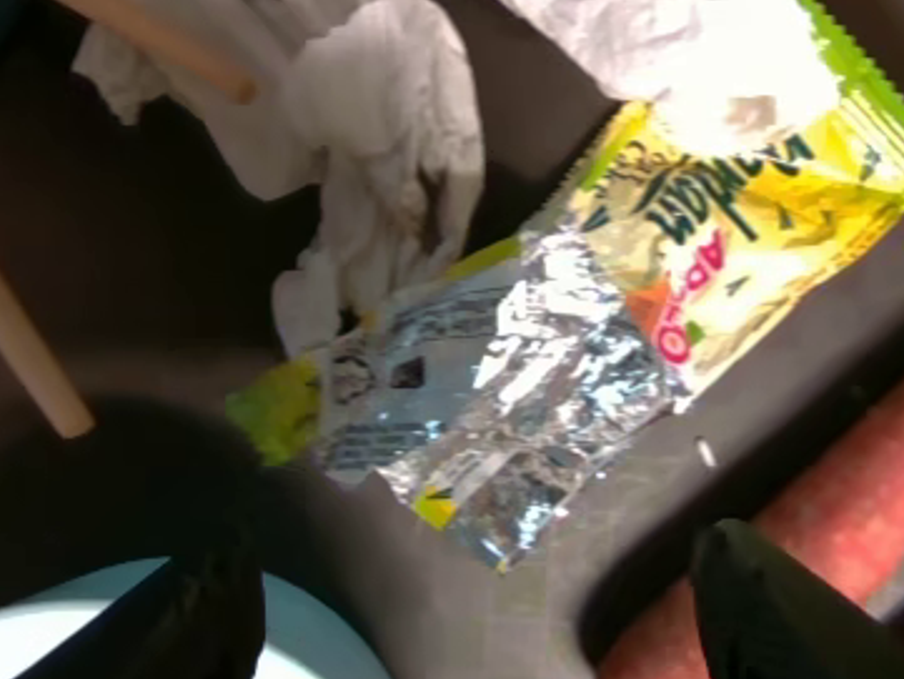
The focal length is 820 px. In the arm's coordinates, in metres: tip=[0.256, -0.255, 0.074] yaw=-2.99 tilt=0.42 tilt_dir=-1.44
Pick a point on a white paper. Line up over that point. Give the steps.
White paper: at (356, 124)
Where the gripper would land: (464, 440)
Offset right in the picture ≈ -0.017 m
Offset up in the picture ≈ 0.056 m
Picture right, in the arm's axes = (cos(yaw), sin(yaw)) = (cos(-2.99), sin(-2.99)) = (-0.989, -0.151)
Picture up, in the arm's axes = (-sin(yaw), cos(yaw)) = (0.151, -0.989)
Move = offset right × picture right + offset up × picture up = -0.017 × (-0.989, -0.151) + 0.056 × (0.151, -0.989) = (0.025, -0.053) m
New position = tip + move = (0.256, -0.255) + (0.025, -0.053) = (0.281, -0.308) m
Length of the move = √(0.025² + (-0.053)²) = 0.059 m
Lined up already (within 0.02 m)? 0.059 ≥ 0.02, so no
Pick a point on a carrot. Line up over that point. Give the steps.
Carrot: at (852, 514)
Where the gripper would land: (464, 440)
Offset right in the picture ≈ 0.074 m
Offset up in the picture ≈ -0.012 m
Picture right, in the arm's axes = (cos(yaw), sin(yaw)) = (cos(-2.99), sin(-2.99)) = (-0.989, -0.151)
Picture up, in the arm's axes = (-sin(yaw), cos(yaw)) = (0.151, -0.989)
Move = offset right × picture right + offset up × picture up = 0.074 × (-0.989, -0.151) + (-0.012) × (0.151, -0.989) = (-0.075, 0.001) m
New position = tip + move = (0.256, -0.255) + (-0.075, 0.001) = (0.181, -0.254) m
Length of the move = √((-0.075)² + 0.001²) = 0.075 m
Lined up already (within 0.02 m)? 0.075 ≥ 0.02, so no
